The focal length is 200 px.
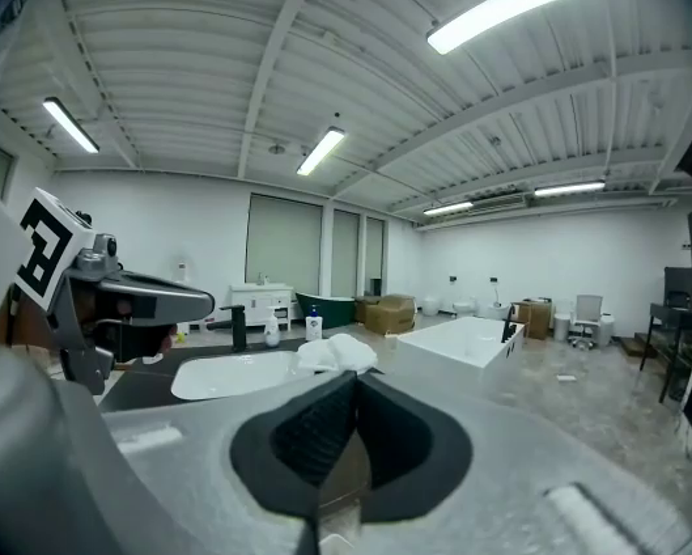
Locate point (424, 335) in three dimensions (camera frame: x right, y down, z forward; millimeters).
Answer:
(732, 549, 1742)

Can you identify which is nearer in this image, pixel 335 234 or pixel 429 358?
pixel 429 358

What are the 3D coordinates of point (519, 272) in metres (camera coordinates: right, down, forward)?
(3.893, -0.087, 3.560)

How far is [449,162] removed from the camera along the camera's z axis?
106.04 inches

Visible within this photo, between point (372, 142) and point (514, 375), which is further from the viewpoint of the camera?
point (372, 142)

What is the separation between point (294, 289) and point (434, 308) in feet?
12.151

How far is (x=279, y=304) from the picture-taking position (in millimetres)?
3358

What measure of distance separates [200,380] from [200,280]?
3236 mm

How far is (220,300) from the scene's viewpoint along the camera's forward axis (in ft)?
10.547

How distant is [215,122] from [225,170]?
1.223 meters

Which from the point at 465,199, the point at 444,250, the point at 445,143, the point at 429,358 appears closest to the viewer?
the point at 429,358

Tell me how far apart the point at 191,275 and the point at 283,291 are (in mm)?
1639

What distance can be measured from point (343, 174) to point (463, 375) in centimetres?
359.1

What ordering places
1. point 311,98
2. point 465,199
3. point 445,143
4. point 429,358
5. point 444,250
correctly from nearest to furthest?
point 429,358 → point 311,98 → point 445,143 → point 465,199 → point 444,250

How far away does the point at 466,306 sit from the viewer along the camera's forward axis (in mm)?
4240

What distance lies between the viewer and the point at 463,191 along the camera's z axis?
10.781ft

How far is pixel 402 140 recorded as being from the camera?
231.5 cm

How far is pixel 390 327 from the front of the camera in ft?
11.063

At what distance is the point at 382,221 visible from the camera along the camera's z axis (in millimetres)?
5315

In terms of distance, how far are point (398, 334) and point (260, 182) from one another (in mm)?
3765

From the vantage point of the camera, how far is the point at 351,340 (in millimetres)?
707

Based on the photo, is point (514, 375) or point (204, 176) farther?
point (204, 176)

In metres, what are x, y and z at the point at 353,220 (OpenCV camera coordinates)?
(0.193, -1.427, 4.843)
